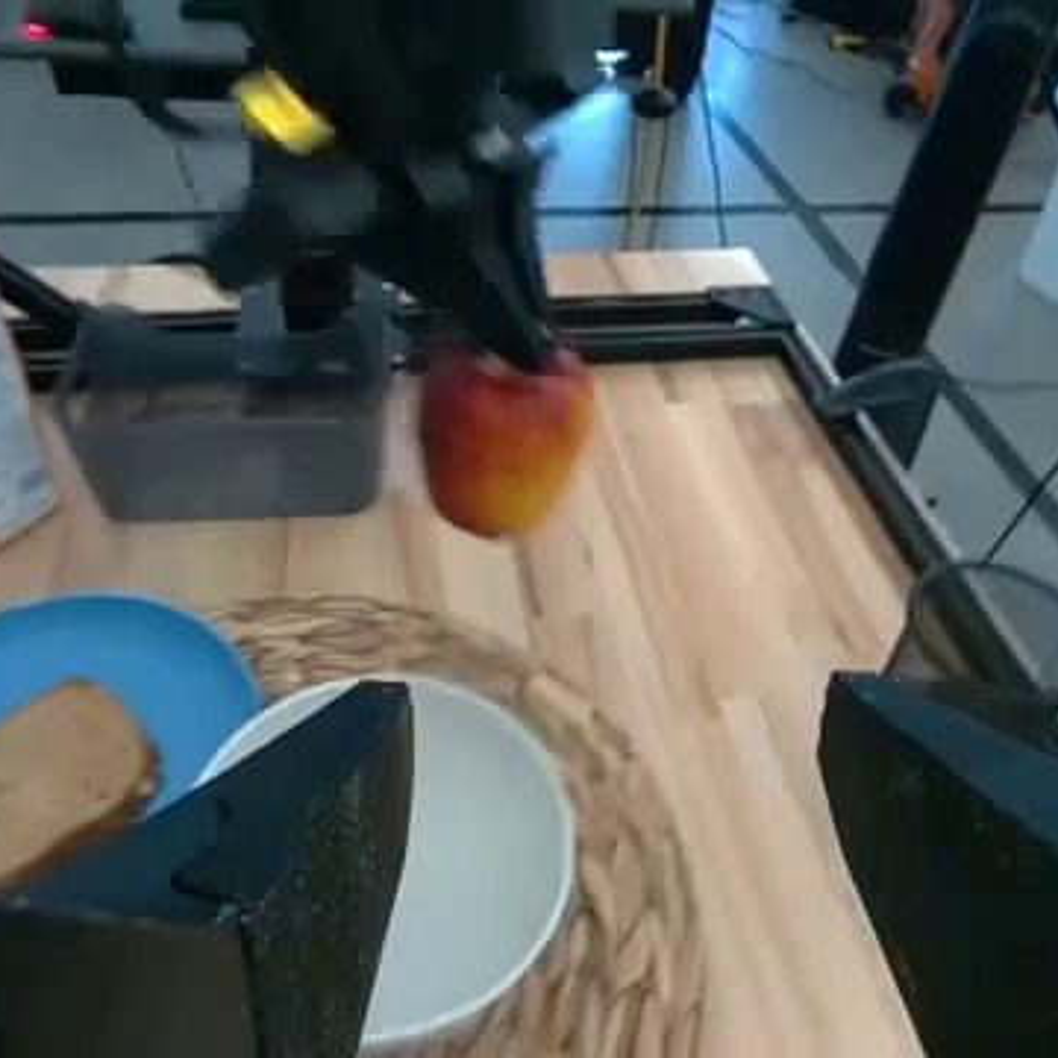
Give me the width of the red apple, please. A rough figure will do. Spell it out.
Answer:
Seven centimetres.
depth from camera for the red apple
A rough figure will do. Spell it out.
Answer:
Thirty-six centimetres.
